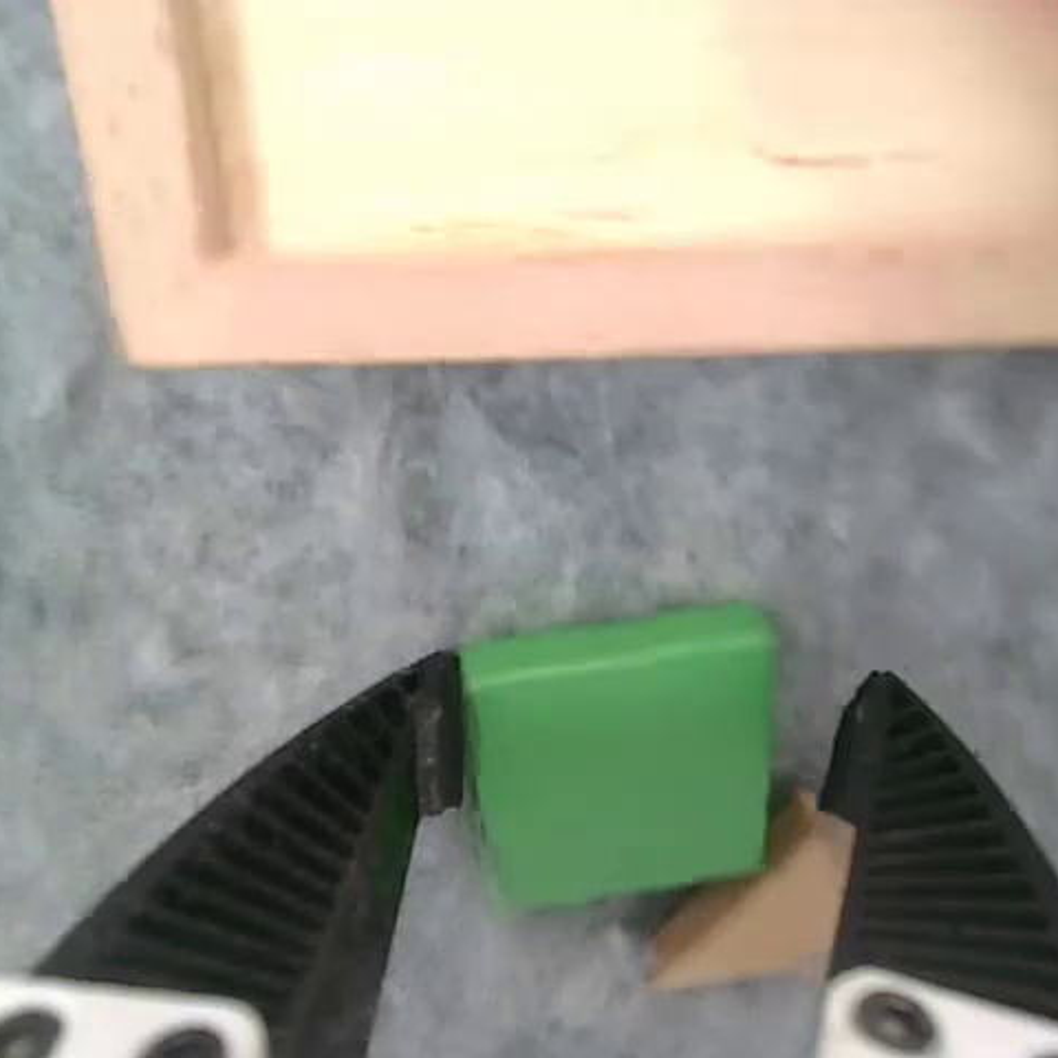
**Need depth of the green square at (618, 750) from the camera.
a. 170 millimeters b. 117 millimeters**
b

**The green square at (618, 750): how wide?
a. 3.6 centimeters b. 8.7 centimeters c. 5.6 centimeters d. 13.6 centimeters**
a

